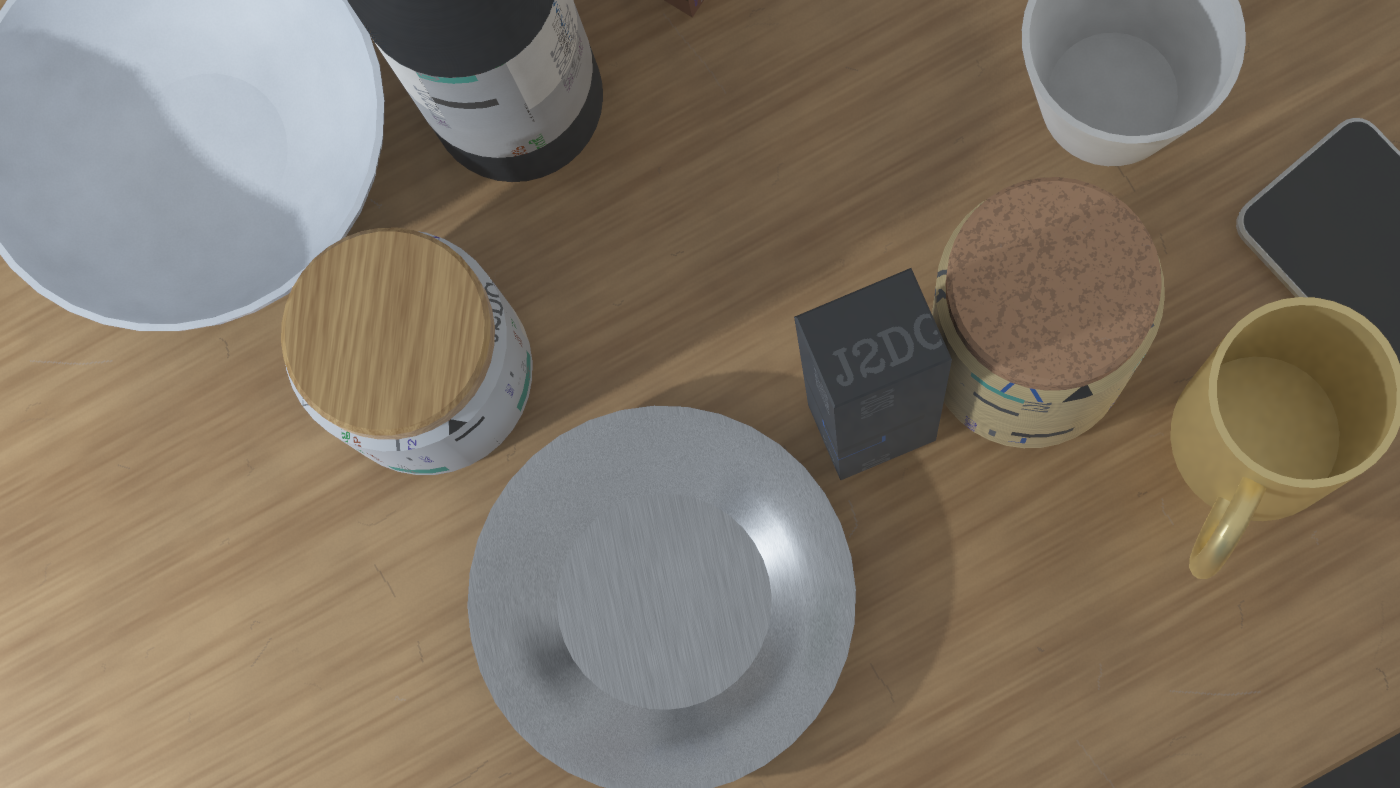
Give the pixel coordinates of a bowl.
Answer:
(181, 151)

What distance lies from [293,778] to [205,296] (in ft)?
0.676

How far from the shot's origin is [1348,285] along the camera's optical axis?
955mm

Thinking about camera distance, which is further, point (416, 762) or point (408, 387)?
point (416, 762)

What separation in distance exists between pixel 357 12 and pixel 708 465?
25.1cm

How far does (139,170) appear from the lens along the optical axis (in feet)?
3.299

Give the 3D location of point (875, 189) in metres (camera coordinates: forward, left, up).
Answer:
(0.985, -0.075, 0.087)

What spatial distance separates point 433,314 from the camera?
2.920 ft

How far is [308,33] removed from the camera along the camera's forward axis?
0.994m

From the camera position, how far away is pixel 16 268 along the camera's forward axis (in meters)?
0.948

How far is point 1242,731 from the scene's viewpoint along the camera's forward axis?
936 millimetres

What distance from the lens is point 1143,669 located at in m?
0.943

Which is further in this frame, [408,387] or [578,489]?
[578,489]

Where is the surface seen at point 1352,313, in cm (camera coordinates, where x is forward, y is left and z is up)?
(85.2, -24.1, 3.0)

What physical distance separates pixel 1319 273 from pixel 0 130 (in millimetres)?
558

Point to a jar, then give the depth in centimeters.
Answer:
(406, 351), 88.8 centimeters

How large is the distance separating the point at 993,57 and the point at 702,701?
0.301 metres

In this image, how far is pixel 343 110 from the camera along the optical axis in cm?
99.0

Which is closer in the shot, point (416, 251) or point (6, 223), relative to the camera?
point (416, 251)
